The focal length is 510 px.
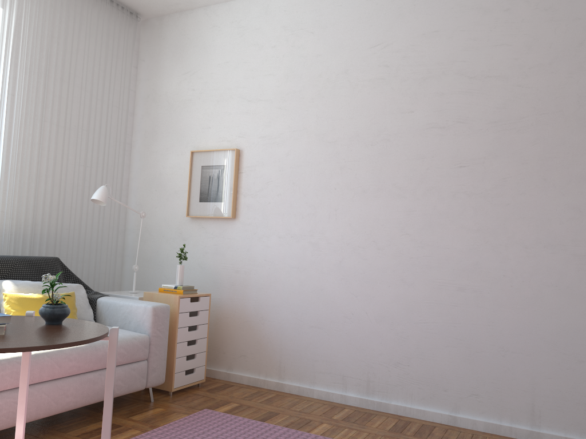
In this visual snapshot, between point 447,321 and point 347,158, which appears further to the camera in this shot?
point 347,158

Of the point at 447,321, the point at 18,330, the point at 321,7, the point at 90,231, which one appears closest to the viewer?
the point at 18,330

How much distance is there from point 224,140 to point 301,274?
122cm

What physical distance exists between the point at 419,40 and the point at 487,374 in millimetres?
2101

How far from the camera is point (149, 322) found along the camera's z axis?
3.03 metres

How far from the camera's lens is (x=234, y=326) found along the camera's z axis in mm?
3741

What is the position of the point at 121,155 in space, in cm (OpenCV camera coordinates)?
(-140, -60, 415)

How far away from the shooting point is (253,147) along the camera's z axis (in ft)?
12.4

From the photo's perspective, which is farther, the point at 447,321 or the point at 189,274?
the point at 189,274

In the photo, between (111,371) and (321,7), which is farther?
(321,7)

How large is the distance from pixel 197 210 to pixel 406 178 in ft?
5.33

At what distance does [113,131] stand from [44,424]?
7.58 feet

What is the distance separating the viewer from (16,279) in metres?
3.04

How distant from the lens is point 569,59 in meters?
2.86

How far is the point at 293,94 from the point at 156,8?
1.50 metres

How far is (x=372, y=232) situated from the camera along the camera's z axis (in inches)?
130

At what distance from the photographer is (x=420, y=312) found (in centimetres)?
313

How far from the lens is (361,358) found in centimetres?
328

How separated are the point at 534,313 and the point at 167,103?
3140mm

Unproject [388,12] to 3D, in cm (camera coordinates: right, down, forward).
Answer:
(63, -143, 337)

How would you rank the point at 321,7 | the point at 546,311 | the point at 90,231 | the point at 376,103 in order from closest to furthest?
the point at 546,311
the point at 376,103
the point at 321,7
the point at 90,231

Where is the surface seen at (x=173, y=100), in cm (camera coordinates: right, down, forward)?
(-98, -106, 418)

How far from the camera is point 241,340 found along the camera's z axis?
146 inches
